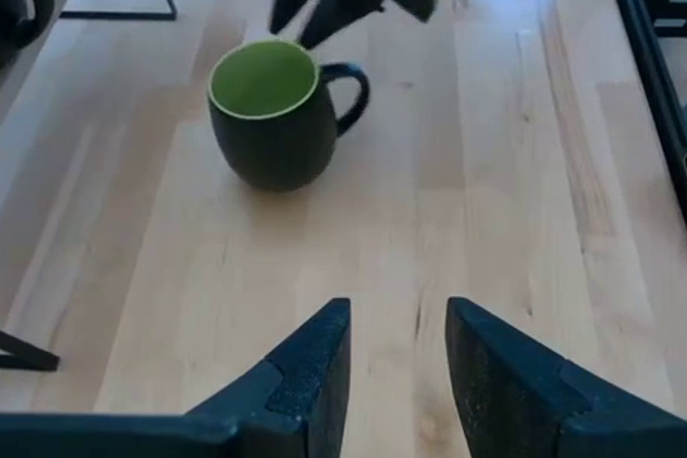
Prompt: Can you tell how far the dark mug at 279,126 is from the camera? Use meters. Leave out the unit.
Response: 0.350

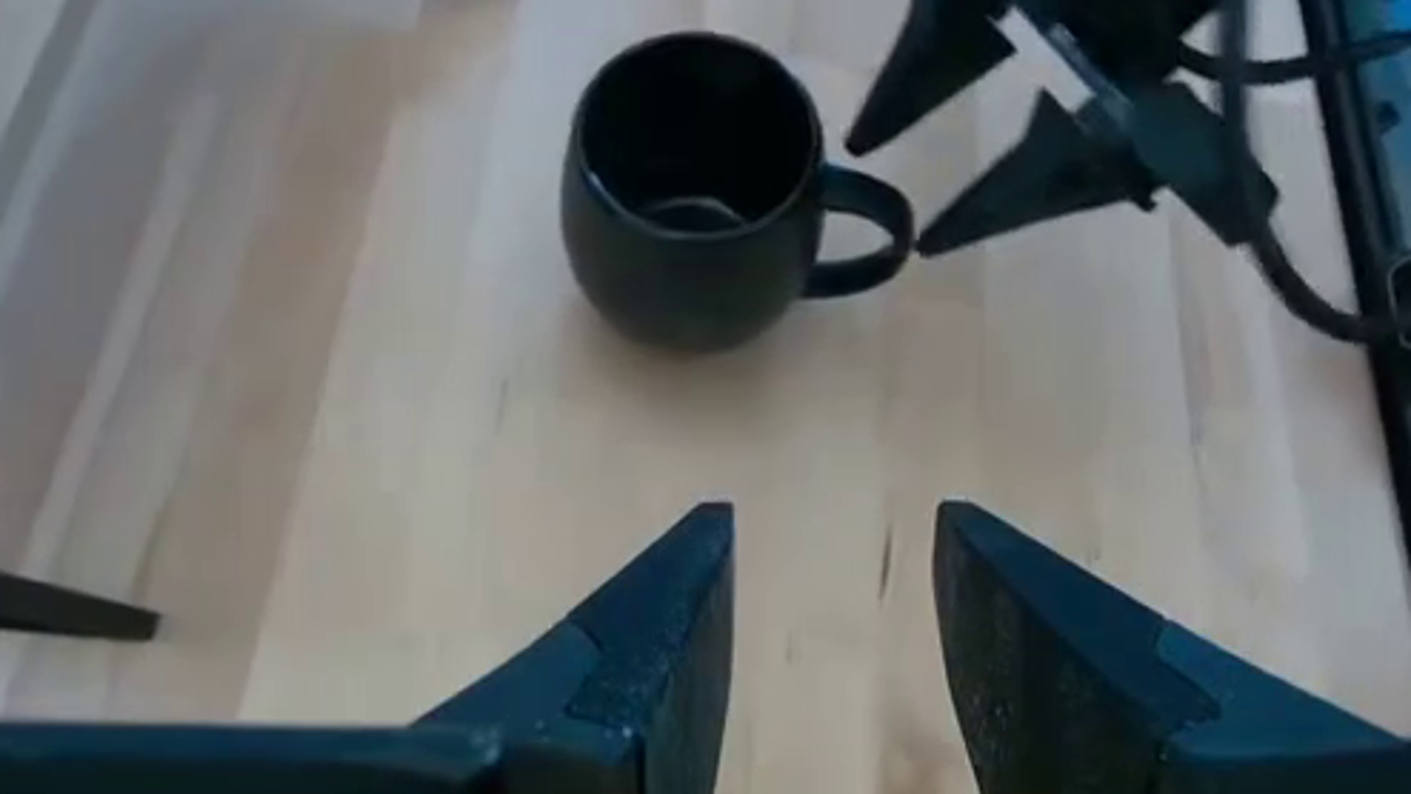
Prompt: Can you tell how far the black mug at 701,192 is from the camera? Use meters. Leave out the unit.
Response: 0.384

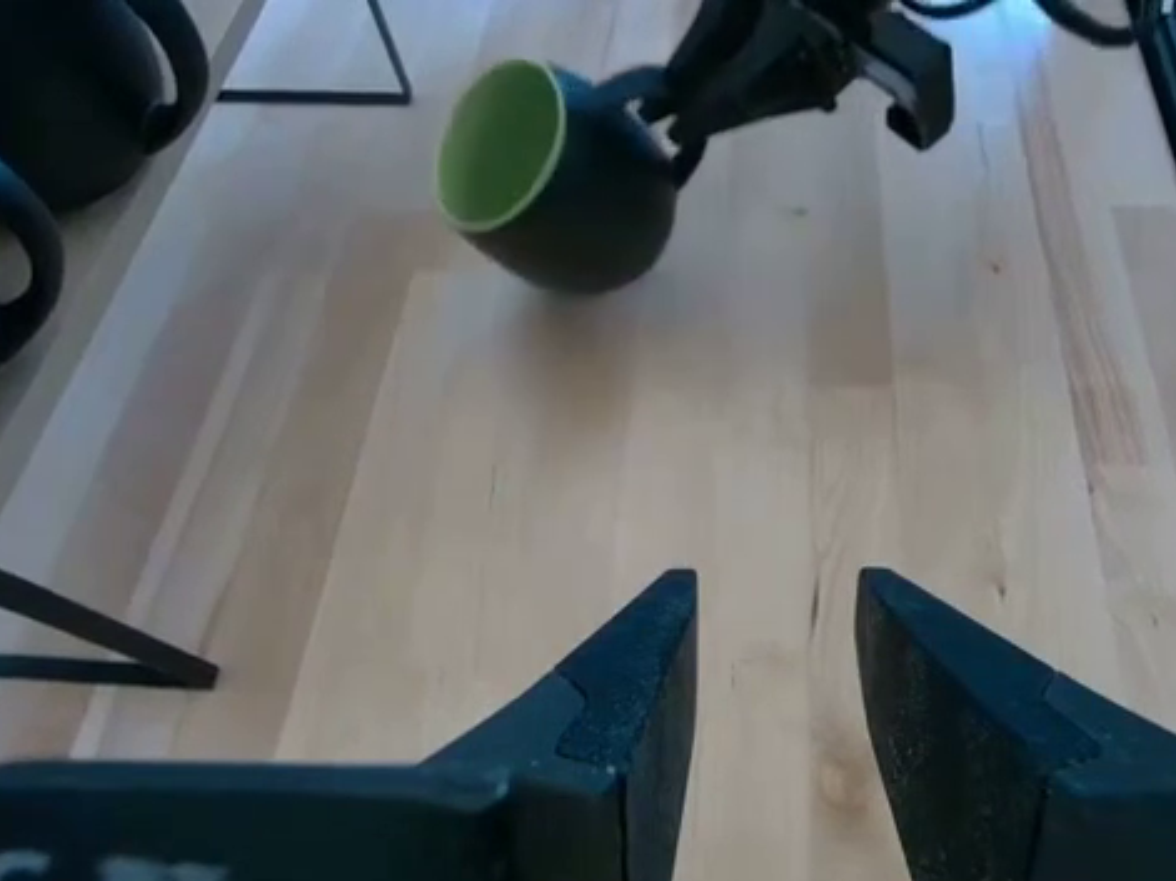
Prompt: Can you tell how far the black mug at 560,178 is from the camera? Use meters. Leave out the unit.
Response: 0.351

